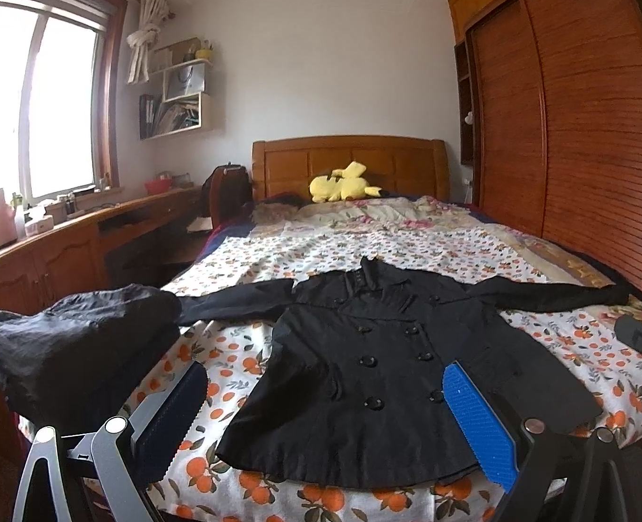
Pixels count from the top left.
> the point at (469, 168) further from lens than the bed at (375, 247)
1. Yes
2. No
1.
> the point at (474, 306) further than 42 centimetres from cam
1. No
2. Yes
2.
